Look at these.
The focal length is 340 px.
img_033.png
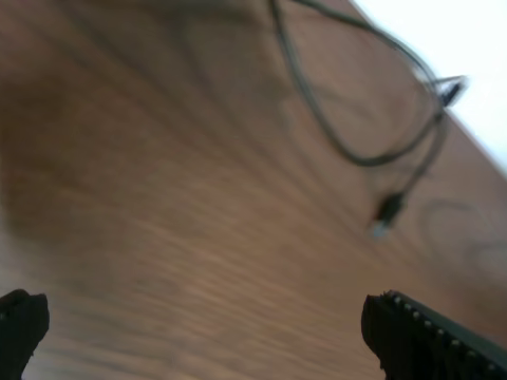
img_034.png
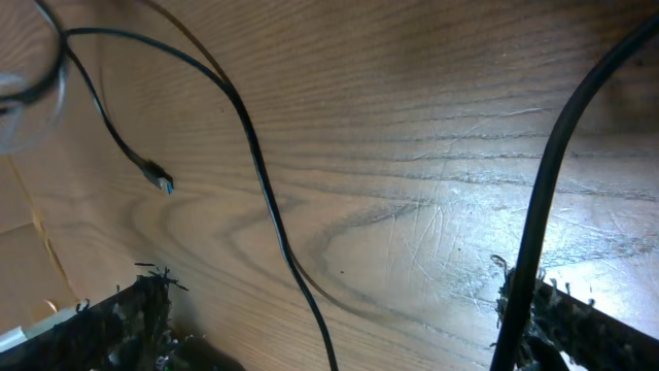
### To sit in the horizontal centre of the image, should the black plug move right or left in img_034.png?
Right.

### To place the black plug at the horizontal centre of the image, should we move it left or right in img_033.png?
Left.

